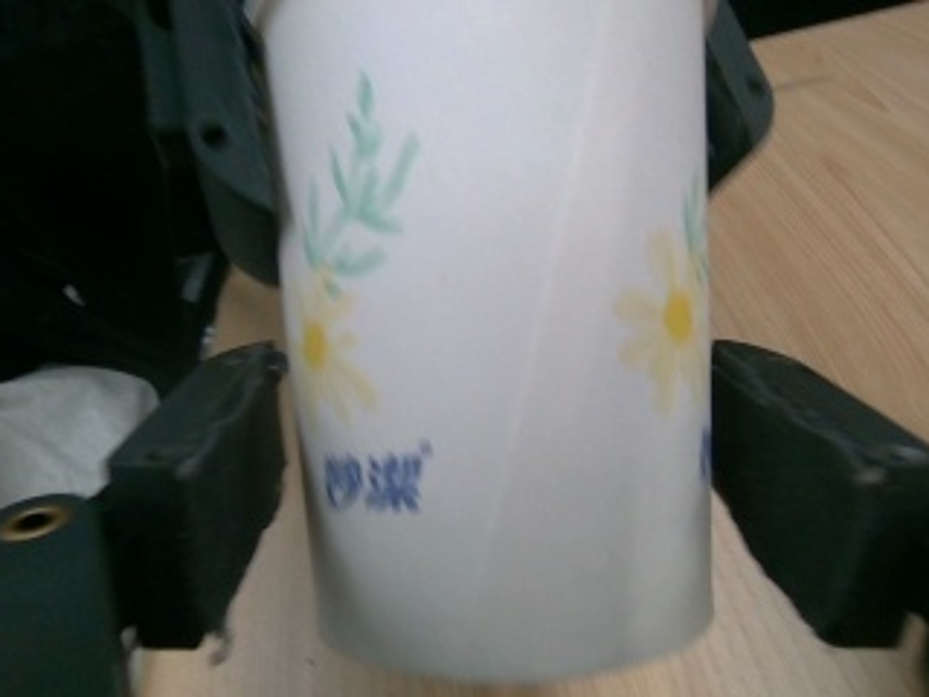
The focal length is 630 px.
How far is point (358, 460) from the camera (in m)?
0.09
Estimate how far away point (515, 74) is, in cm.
6.6
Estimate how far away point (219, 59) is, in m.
0.09
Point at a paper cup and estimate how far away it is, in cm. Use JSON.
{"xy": [489, 126], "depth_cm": 6.7}
